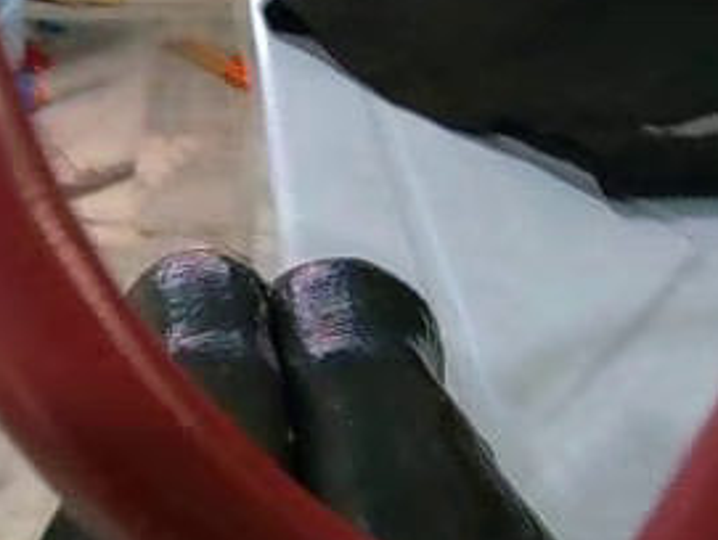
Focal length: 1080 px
Input: Give the depth of the surface at (581, 228) relative to the camera. (Unit: centimeters)
Output: 25.9 cm
Input: I'm trying to figure out if the surface at (555, 424) or the surface at (205, 448) is closer to the camera. Which?
Output: The surface at (205, 448)
Input: What's the straight distance from the surface at (563, 199) over to the surface at (274, 538), in centimeters?
Output: 21.6 cm
Input: Of the two, the surface at (563, 199) and the surface at (274, 538), which one is farther back?
Output: The surface at (563, 199)
Input: Need depth of the surface at (480, 456) from the camera. (Unit: centimeters)
Output: 7.5 cm
Input: If I'm looking through this camera, how far away is the surface at (499, 210), in centimeters?
Output: 26.1 cm
